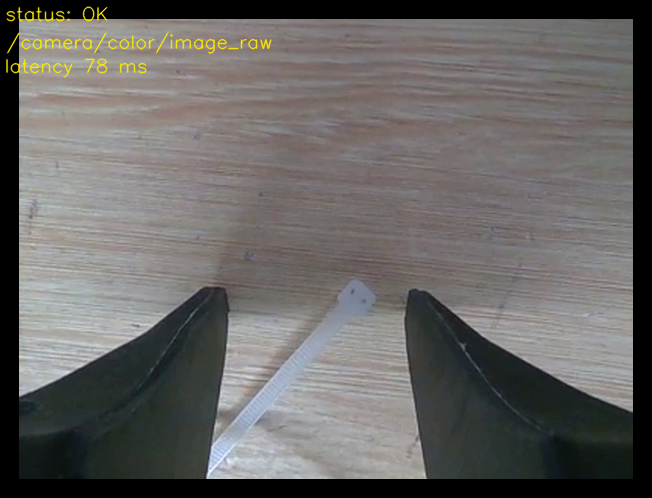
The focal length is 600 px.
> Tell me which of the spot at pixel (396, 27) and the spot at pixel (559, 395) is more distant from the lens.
spot at pixel (396, 27)
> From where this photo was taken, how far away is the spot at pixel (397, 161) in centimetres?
14.7
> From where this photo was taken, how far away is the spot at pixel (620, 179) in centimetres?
15.1
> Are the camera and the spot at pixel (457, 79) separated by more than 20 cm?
No.
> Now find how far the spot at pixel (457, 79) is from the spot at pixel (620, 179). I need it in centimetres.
5.0
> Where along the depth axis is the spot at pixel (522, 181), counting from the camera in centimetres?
15.0
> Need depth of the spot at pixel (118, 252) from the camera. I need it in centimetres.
15.0
